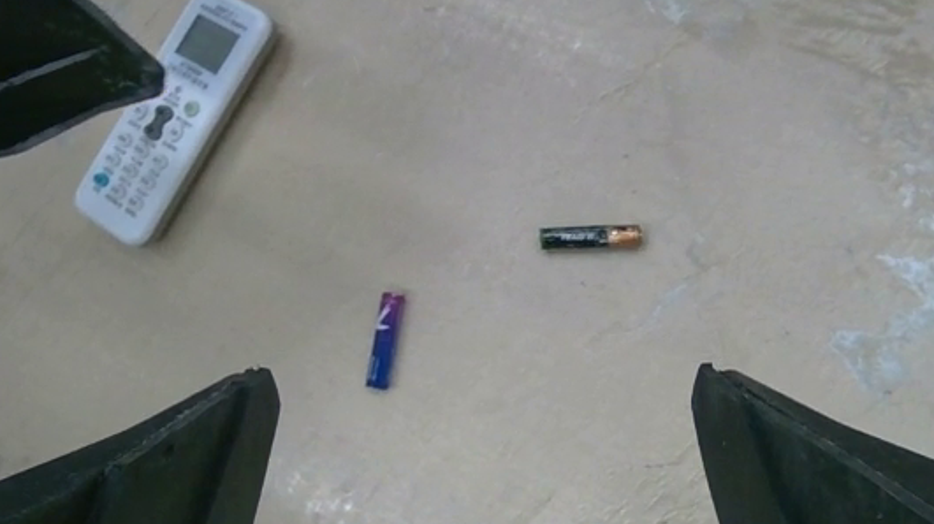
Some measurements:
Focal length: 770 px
**If the bluish-purple battery @ (389, 315) were packed so it is in the same image column as the white remote control, would that mean pushing it left?
A: yes
B: no**
A: yes

**If you rotated the image a full 360 degrees, which side of the bluish-purple battery @ (389, 315) would the white remote control be on, right or left?
A: right
B: left**
B: left

